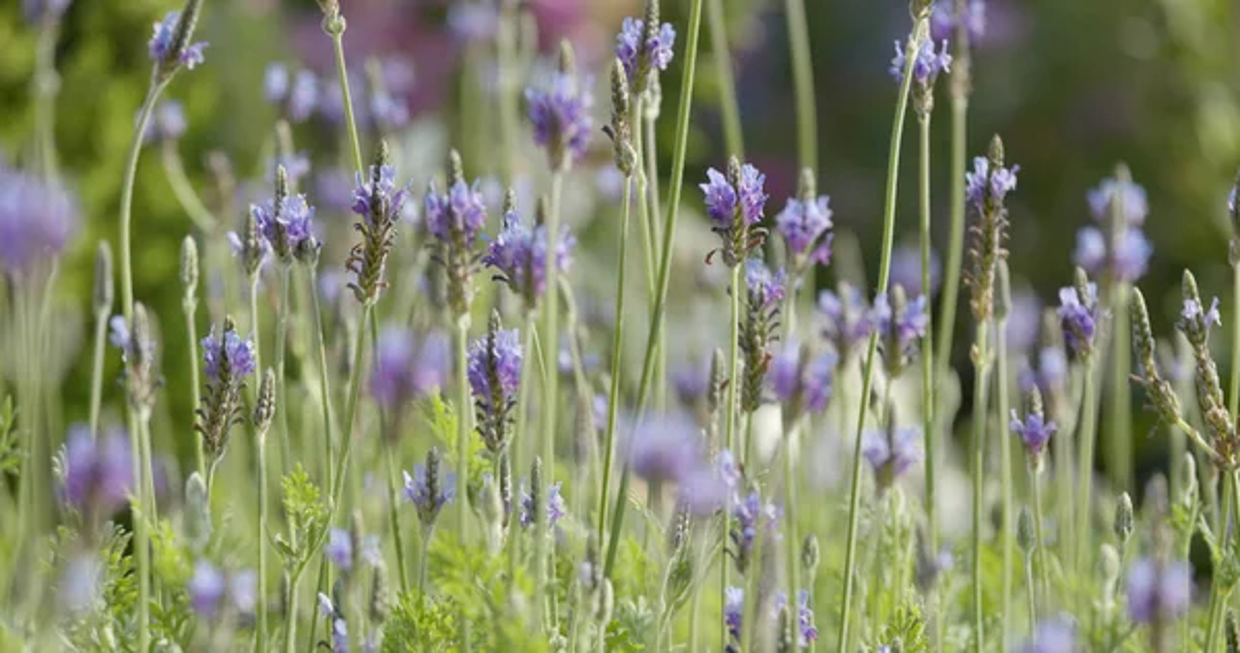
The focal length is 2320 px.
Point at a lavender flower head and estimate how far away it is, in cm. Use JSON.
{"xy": [561, 116], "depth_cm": 72.9}
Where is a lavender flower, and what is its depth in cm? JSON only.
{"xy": [494, 383], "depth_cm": 75.3}
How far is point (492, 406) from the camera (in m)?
0.756
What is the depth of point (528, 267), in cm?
72.6
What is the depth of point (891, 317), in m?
0.767
